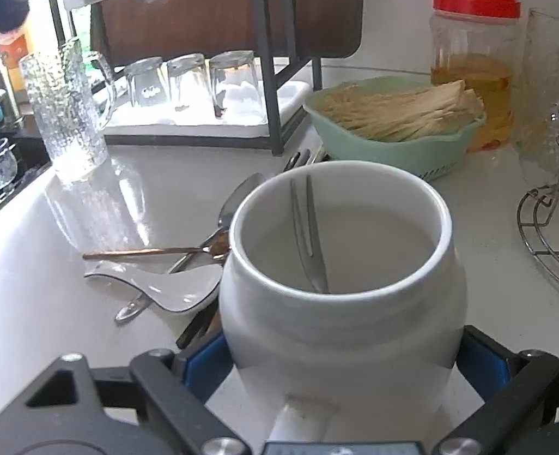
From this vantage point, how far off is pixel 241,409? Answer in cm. 20.0 cm.
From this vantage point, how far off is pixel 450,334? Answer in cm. 9.4 cm.
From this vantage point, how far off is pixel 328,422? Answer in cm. 9.8 cm.
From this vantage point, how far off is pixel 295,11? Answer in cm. 38.6 cm.
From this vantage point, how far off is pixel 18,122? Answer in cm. 69.1 cm.
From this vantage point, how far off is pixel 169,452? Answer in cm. 5.4 cm.
